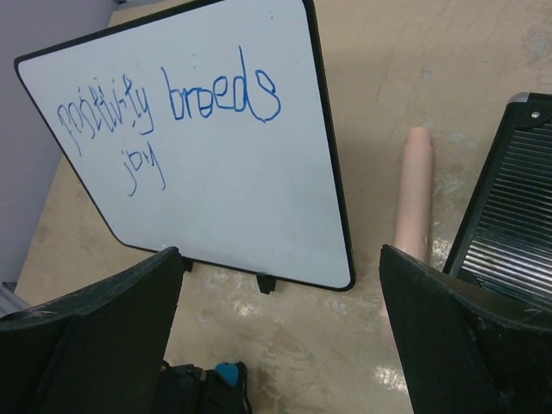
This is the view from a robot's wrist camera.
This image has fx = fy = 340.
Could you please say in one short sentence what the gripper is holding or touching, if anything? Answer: The gripper does not appear to be holding anything.
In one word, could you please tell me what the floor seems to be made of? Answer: Concrete
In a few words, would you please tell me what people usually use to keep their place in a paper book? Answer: A bookmark
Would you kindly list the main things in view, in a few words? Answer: Whiteboard, pink cylinder, black ribbed object, gripper fingers
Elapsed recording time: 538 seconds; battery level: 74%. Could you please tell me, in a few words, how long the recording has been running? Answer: 538 seconds
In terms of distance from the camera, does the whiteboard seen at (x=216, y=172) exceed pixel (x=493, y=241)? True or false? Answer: True
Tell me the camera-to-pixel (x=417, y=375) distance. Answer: About 10.5 cm
